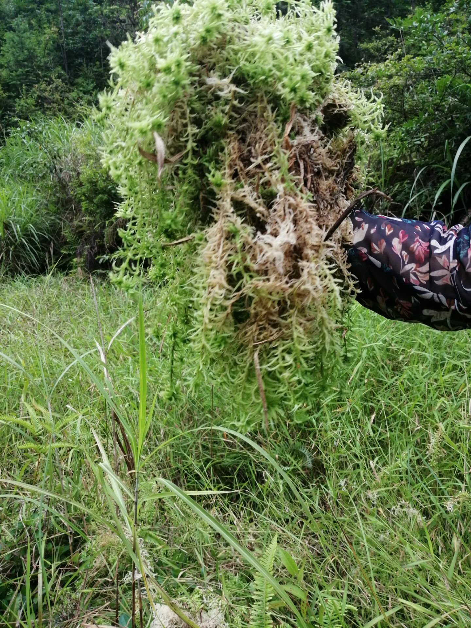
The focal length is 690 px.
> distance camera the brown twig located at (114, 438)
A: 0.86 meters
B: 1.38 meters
B
